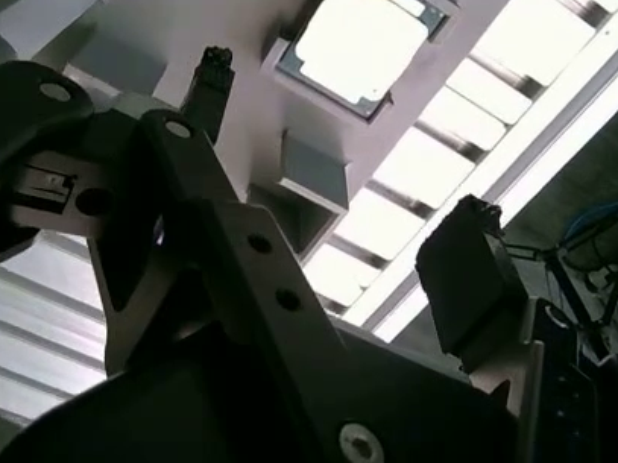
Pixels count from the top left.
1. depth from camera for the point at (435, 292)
It's roughly 14.3 centimeters from the lens.
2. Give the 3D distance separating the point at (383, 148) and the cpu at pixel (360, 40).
~6.0 centimeters
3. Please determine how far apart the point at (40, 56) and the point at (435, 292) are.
About 20.7 centimeters, straight-line.
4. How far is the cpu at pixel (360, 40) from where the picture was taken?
Depth: 23.8 centimeters.
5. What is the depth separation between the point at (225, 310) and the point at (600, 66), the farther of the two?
Roughly 18.6 centimeters farther from the camera.
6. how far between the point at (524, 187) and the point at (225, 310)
Best guess: 25.6 centimeters.
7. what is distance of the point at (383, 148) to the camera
Roughly 28.3 centimeters from the viewpoint.
